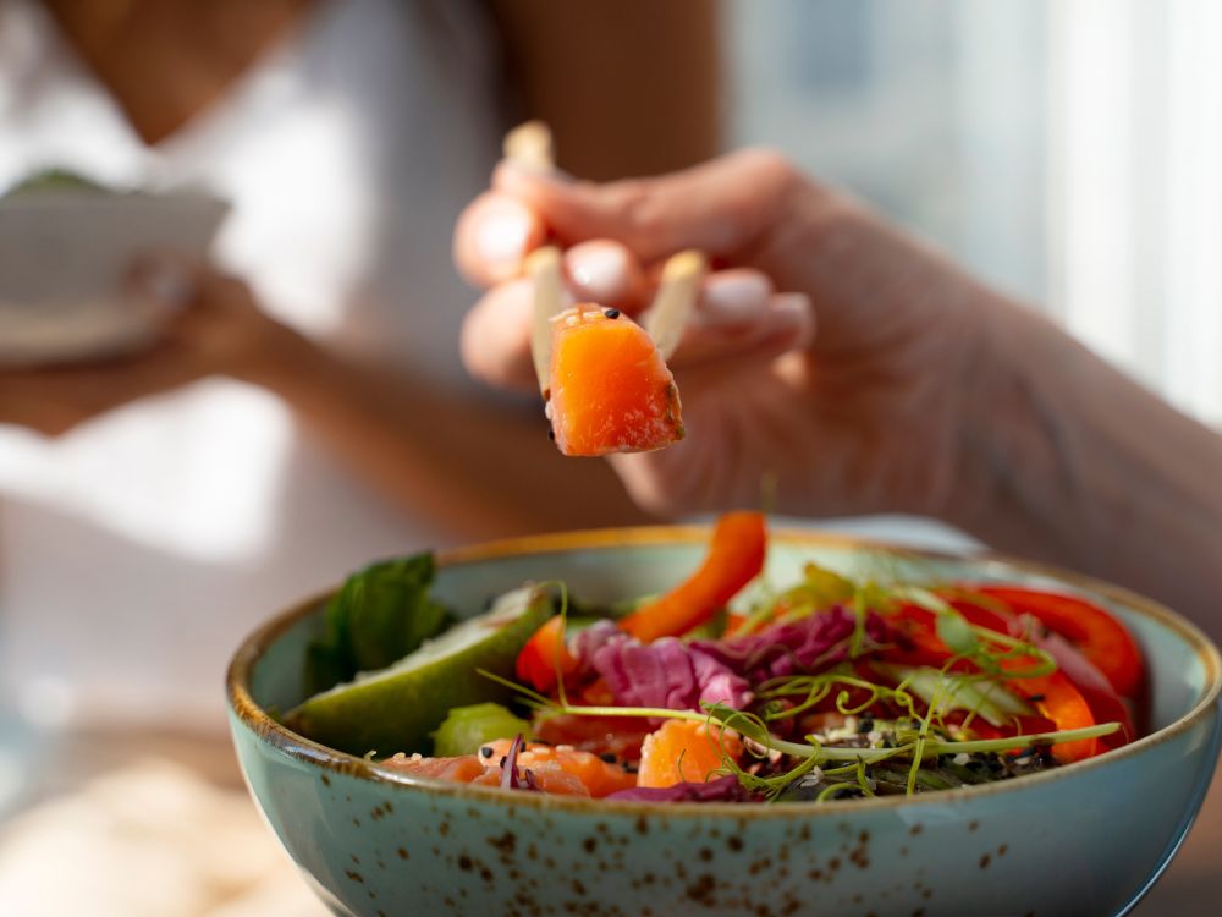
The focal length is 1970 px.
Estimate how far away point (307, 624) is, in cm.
35.8
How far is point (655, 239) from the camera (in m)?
0.468
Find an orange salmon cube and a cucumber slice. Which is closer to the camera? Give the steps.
Orange salmon cube: at (609, 385), depth ≈ 29.2 cm
Cucumber slice: at (424, 681), depth ≈ 33.6 cm
Compare the depths: 29.2 < 33.6
Answer: orange salmon cube
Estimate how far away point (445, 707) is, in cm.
33.7
